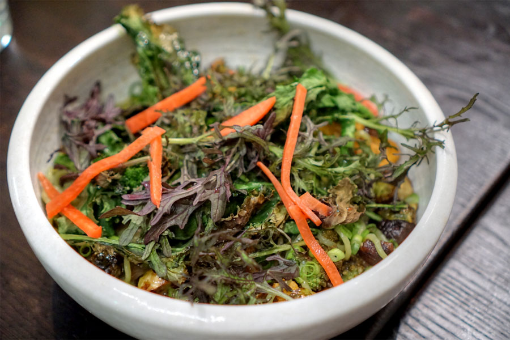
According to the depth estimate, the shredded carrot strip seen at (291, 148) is 0.263 meters from the camera.
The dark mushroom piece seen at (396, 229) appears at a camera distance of 0.274 meters.
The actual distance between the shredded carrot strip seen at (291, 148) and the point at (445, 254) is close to 0.106 meters.
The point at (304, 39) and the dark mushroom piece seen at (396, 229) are 0.128 meters apart.
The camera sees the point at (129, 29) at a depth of 0.323 meters.
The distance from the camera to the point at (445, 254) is 0.308 meters.
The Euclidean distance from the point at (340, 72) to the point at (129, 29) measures 0.119 meters.
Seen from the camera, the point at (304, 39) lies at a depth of 0.345 meters.
